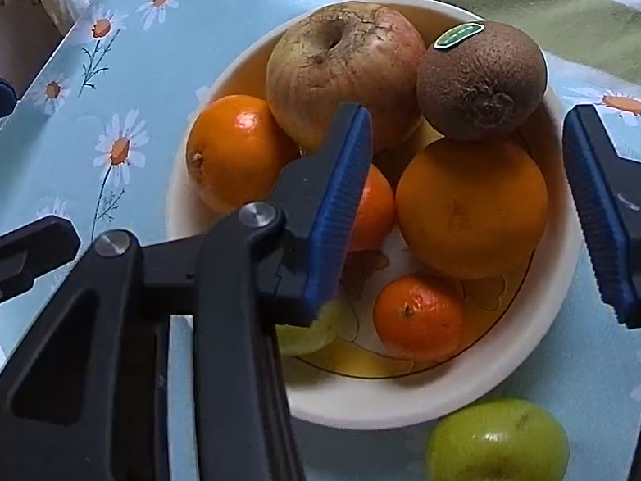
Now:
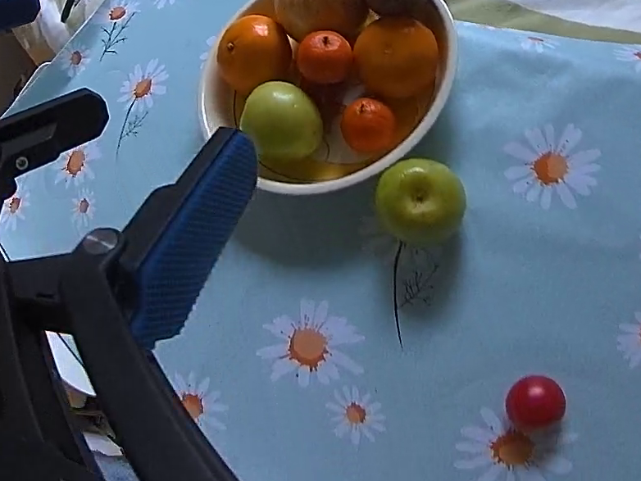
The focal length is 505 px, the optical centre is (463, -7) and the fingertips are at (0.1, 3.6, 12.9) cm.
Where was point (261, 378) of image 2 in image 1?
out of view
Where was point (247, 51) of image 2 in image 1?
[222, 168]
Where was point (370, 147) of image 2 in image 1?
[422, 351]
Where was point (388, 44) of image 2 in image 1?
[460, 207]
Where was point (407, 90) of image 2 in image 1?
[487, 272]
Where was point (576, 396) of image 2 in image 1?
out of view
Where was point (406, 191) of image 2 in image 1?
[477, 473]
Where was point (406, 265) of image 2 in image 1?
out of view
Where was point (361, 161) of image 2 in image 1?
[408, 362]
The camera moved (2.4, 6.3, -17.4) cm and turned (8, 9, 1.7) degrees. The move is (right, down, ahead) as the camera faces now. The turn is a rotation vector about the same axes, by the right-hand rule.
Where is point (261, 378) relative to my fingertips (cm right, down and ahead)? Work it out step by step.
Same point in image 1: out of view, so can't triangulate
Depth by eye: about 22.1 cm
Right of the camera: about -12.3 cm
Down from the camera: about 23.5 cm
Offset = (right, down, depth) - fingertips = (-12.3, 23.5, 22.1) - (0.1, 3.6, 12.9) = (-12.4, 19.9, 9.2) cm
If I closed now, would that point be between the fingertips? no
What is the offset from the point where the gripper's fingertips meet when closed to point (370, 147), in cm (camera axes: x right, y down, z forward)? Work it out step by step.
Same point in image 1: (422, 351)
Lens distortion: too large to triangulate
Depth by eye: about 30.4 cm
Right of the camera: about -5.9 cm
Down from the camera: about 9.7 cm
Offset = (right, down, depth) - fingertips = (-5.9, 9.7, 30.4) - (0.1, 3.6, 12.9) = (-6.0, 6.1, 17.5) cm
If I closed now, would that point be between the fingertips? no
